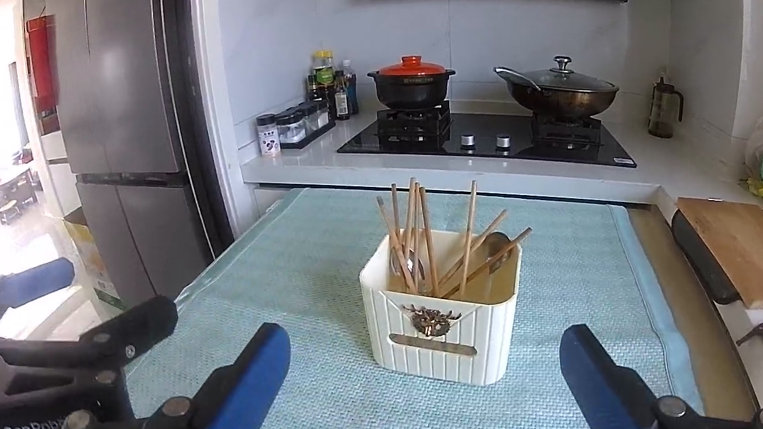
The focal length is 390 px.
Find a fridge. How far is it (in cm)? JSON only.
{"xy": [155, 227], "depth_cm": 107.0}
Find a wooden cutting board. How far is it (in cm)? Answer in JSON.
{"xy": [727, 227], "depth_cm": 51.9}
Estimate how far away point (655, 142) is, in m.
1.005
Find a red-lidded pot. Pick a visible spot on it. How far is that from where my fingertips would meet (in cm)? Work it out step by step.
Where the fingertips would meet: pixel (426, 325), depth: about 12.9 cm
Red-lidded pot: pixel (413, 83), depth: about 98.9 cm
Forward = object depth - fingertip depth = 98.9 - 12.9 = 86.0 cm
Right of the fingertips: about -2.5 cm
Down from the fingertips: about -39.9 cm
Total distance = sqrt(forward^2 + right^2 + down^2) = sqrt(86.0^2 + (-2.5)^2 + (-39.9)^2) = 94.8 cm
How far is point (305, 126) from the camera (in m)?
1.069
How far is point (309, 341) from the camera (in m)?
0.480
